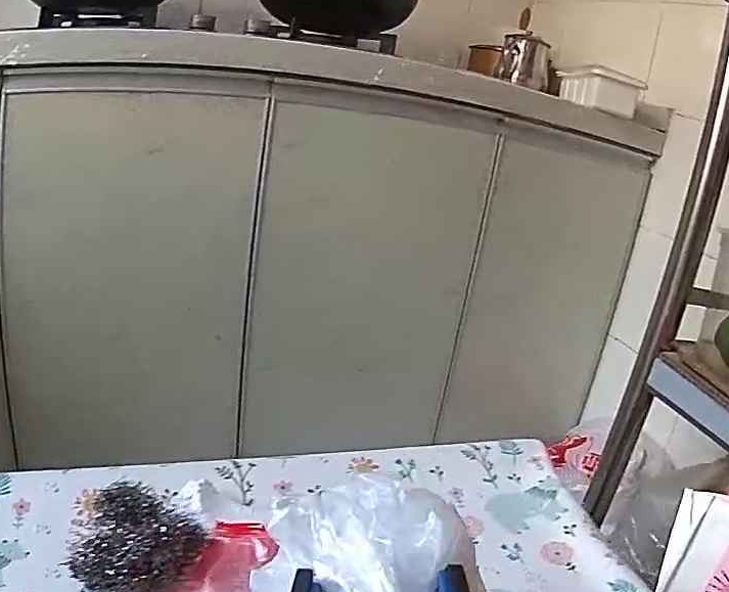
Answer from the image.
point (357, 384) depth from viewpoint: 1134 mm
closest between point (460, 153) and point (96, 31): point (96, 31)
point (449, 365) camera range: 1191 mm
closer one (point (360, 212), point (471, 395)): point (360, 212)
